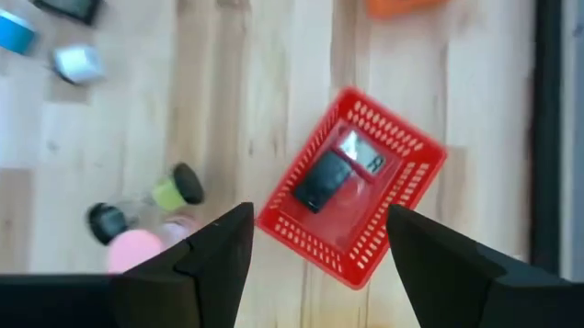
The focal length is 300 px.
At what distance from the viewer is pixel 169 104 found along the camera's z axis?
1.069 ft

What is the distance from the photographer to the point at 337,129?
1.057 feet

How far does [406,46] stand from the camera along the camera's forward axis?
331 millimetres

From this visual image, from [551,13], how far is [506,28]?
4.2cm

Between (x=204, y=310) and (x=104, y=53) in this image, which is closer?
(x=204, y=310)

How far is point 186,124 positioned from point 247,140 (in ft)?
0.23

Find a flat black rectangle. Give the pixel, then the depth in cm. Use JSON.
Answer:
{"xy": [319, 182], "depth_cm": 30.6}

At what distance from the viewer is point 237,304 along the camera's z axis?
8.8 centimetres

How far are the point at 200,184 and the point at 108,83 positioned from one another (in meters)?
0.15

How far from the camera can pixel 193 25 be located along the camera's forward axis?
0.33 meters

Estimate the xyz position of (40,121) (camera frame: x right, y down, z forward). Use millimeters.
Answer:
(-274, -46, 323)

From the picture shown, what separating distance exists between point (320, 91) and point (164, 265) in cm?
29.0

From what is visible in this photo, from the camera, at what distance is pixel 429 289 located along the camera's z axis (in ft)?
0.26

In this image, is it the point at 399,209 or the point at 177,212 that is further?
the point at 177,212

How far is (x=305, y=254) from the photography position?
264 mm

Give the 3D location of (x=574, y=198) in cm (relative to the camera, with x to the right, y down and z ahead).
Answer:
(30.5, 3.8, 31.9)

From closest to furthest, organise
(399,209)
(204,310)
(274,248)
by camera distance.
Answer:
(204,310), (399,209), (274,248)

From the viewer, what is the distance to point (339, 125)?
323 mm
